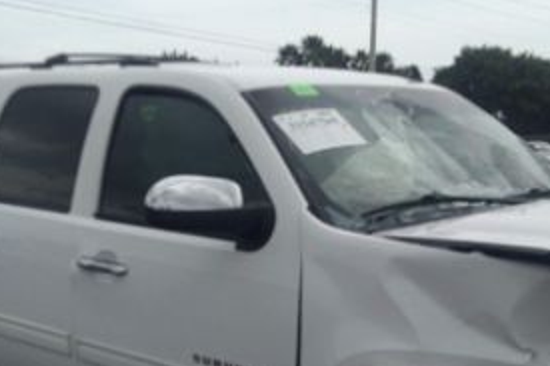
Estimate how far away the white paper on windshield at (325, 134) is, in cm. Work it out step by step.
Endpoints: (272, 118), (367, 142)
Actual size ≈ 33.9 cm
Apparent size = sqrt((367 - 272)^2 + (142 - 118)^2) = 98 px
Focal length ≈ 910 px
Depth = focal length * actual size / apparent size = 910 * 33.9 / 98 = 314.8 cm
